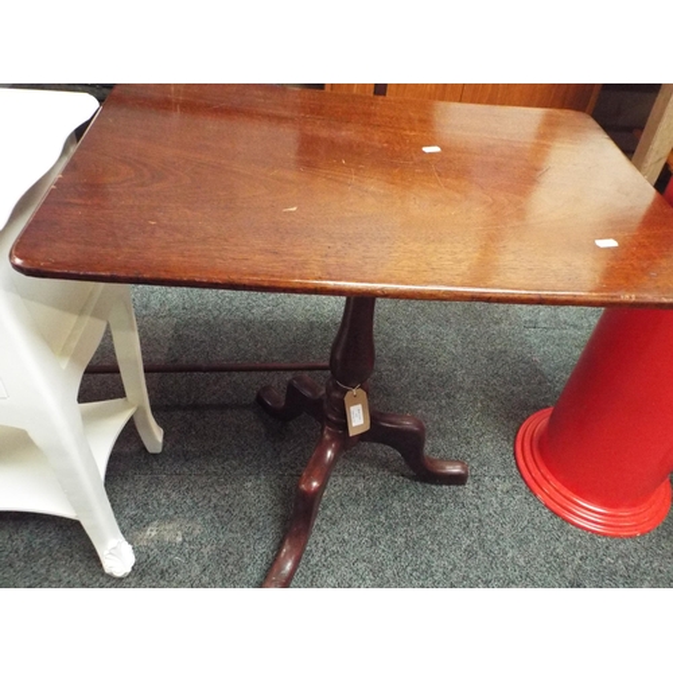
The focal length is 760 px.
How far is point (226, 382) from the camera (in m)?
1.627
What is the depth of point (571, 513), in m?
1.452
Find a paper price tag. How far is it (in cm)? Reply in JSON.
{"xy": [357, 411], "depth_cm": 136.4}
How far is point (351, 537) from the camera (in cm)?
140.7
